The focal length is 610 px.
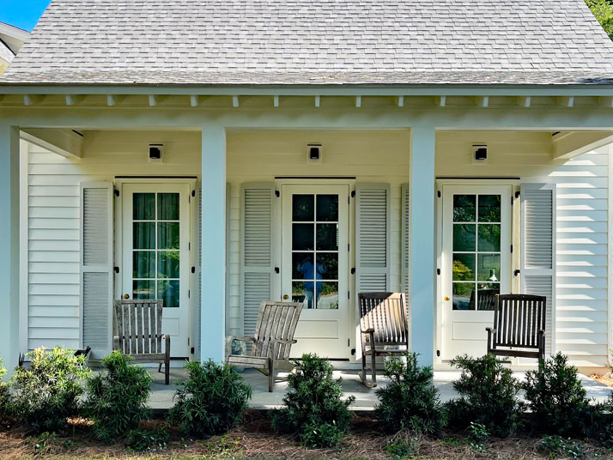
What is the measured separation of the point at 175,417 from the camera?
479 cm

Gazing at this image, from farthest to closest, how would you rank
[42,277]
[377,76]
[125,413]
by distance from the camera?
1. [42,277]
2. [377,76]
3. [125,413]

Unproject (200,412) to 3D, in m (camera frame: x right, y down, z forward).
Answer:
(-0.82, 1.41, 4.72)

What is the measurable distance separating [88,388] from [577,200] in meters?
5.67

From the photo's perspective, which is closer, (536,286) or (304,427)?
(304,427)

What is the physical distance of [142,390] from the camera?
15.5 ft

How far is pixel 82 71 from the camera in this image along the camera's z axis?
20.6ft

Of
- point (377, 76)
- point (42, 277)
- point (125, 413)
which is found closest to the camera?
point (125, 413)

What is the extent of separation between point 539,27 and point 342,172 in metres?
2.92

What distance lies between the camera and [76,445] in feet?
15.3

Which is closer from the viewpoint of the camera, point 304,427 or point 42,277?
point 304,427

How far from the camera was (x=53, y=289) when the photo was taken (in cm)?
709

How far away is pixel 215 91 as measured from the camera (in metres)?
5.11

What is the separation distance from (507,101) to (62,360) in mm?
4392

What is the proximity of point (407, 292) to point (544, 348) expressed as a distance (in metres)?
1.62

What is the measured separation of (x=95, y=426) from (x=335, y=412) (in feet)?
6.08

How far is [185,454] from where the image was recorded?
452cm

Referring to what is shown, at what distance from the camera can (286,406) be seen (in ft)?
16.3

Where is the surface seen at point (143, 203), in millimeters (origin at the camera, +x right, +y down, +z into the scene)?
(-1940, -313, 7207)

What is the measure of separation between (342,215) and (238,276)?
1444mm

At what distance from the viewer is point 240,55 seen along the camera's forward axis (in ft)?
22.5

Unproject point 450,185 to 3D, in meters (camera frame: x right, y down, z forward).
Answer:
(1.69, -0.52, 7.16)

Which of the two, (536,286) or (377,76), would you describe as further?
(536,286)
